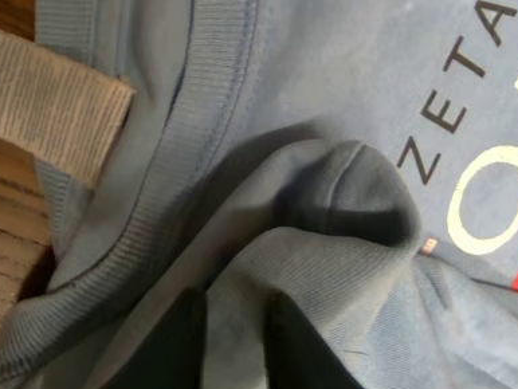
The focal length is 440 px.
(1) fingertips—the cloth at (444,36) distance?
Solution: 4 in.
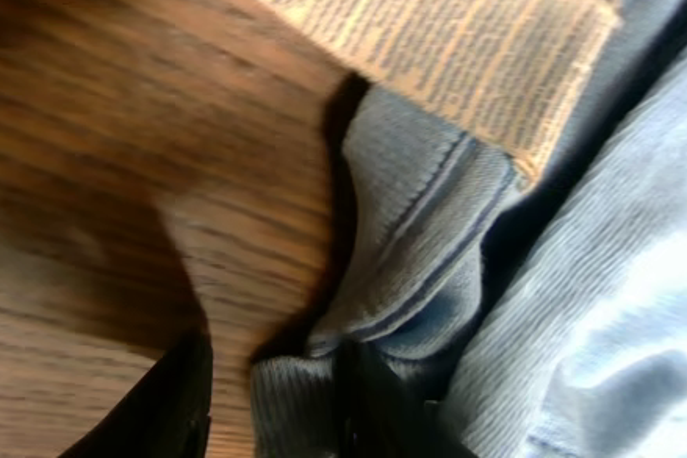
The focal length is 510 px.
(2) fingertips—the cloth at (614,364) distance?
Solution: 4 in.
